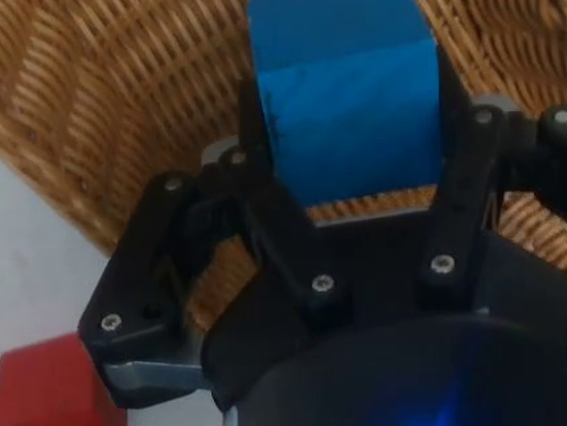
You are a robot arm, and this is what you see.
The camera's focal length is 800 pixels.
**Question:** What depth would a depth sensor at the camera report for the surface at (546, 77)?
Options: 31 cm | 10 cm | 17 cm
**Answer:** 31 cm

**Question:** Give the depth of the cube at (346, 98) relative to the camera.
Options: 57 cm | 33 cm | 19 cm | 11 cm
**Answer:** 19 cm

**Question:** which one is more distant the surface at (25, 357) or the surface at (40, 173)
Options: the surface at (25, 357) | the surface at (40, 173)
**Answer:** the surface at (25, 357)

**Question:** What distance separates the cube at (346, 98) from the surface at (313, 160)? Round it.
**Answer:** 2 cm

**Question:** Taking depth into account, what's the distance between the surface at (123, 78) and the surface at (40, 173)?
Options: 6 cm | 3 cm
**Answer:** 6 cm

